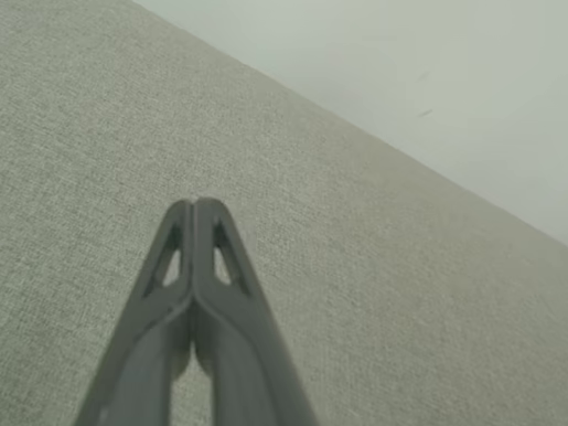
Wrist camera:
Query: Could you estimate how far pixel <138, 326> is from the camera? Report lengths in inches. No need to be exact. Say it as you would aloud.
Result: three inches
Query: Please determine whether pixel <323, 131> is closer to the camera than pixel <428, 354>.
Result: no
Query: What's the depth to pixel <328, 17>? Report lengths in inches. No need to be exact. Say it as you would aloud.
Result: twenty-three inches
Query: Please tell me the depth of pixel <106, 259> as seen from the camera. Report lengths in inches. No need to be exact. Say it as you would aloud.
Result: eight inches
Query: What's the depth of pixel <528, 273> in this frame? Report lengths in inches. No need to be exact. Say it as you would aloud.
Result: seventeen inches
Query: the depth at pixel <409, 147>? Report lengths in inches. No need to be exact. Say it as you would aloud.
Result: twenty-seven inches
